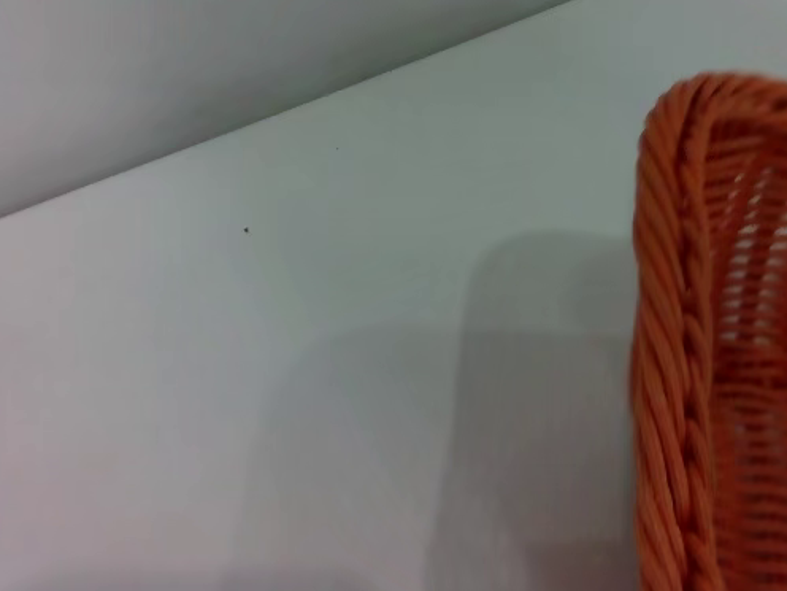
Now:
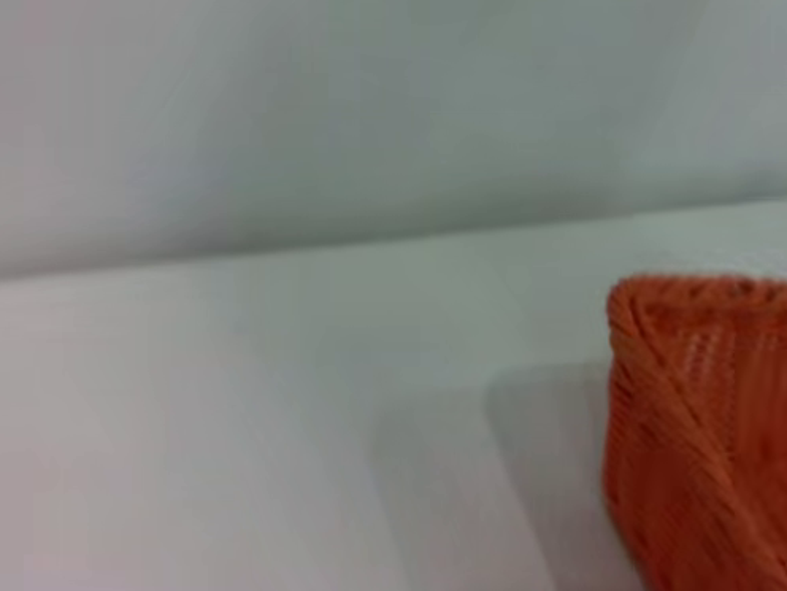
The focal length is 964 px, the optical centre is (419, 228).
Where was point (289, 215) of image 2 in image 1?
[283, 60]
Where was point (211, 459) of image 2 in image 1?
[241, 422]
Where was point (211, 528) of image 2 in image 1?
[255, 517]
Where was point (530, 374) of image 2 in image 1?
[621, 212]
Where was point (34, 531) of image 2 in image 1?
[41, 568]
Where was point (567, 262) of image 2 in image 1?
[646, 39]
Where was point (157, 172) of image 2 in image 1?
[95, 52]
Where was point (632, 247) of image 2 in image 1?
out of view
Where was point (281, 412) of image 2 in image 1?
[317, 336]
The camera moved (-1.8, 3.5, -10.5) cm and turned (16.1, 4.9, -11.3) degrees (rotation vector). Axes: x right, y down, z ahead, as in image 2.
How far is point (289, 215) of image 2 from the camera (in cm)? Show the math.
In image 1: (283, 60)
Lens distortion: small
Without the rotation = (283, 60) rotated by (-16.1, -4.9, 11.3) degrees = (209, 299)
Disparity in y = 299 - 215 = 84 px
Pixels from centre = 299 - 228 = 71 px
Depth = (focal length * move down - pixels from centre * move ahead) / disparity = (964 * 3.5 - 71 * (-10.5)) / 84 = (3374 - (-745.5)) / 84 = 4119.5 / 84 = 49.0 cm
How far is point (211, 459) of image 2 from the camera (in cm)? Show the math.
In image 1: (241, 422)
Lens distortion: small
Without the rotation = (241, 422) rotated by (-16.1, -4.9, 11.3) degrees = (64, 681)
Disparity in y = 681 - 459 = 222 px
Pixels from centre = 681 - 228 = 453 px
Depth = (focal length * move down - pixels from centre * move ahead) / disparity = (964 * 3.5 - 453 * (-10.5)) / 222 = (3374 - (-4756.5)) / 222 = 8130.5 / 222 = 36.6 cm
